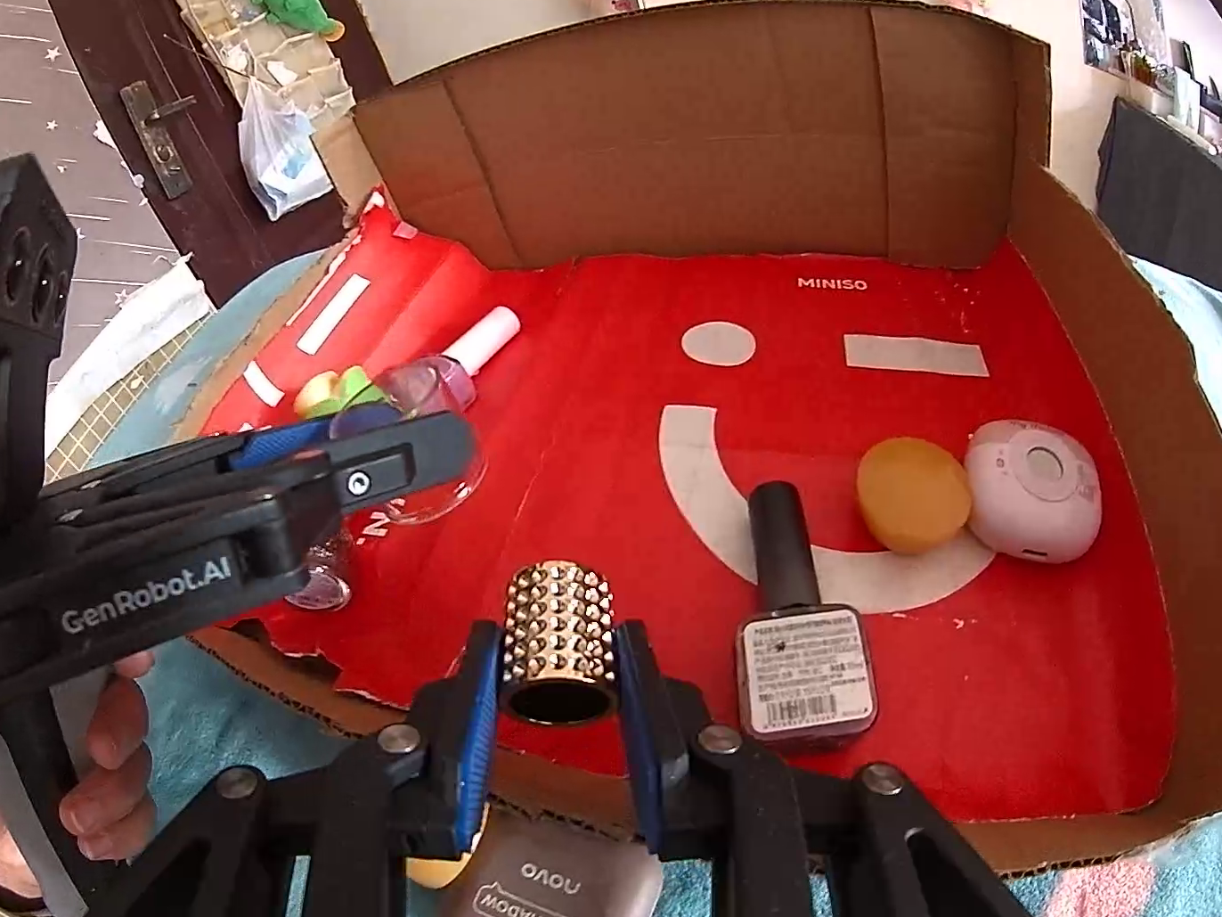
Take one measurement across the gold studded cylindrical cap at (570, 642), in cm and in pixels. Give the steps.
Actual size ≈ 2.2 cm
Endpoints: (504, 642), (612, 642)
Size in the image = 612 - 504 = 108 px
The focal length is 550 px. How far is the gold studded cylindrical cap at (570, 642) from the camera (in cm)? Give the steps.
Distance from the camera = focal length × actual size / size in the image = 550 × 2.2 / 108 = 11.2 cm
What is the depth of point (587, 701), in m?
0.116
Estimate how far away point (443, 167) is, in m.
0.266
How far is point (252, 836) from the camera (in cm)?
5.5
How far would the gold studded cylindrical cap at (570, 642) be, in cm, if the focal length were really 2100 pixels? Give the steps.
Distance from the camera = focal length × actual size / size in the image = 2100 × 2.2 / 108 = 42.8 cm
